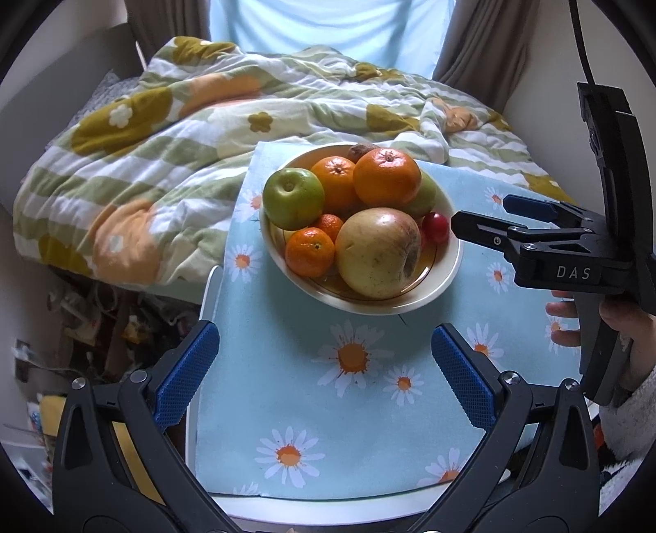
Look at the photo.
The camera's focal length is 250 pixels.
Query: Estimate the depth separation of the surface at 295,62 relative to the surface at 206,277. Use centimetres. Leave out the unit.
Result: 28.9
Query: What's the distance between the surface at 240,146 and the surface at 295,62? Use centimetres. Leave out the unit.
Result: 43.8
Query: Estimate the distance between the camera and the surface at 441,272. Use centimetres. Leave out the unit.
Result: 21.6
Query: Is it the surface at 436,316 or the surface at 335,124 that's farther from the camera?
Result: surface at 335,124
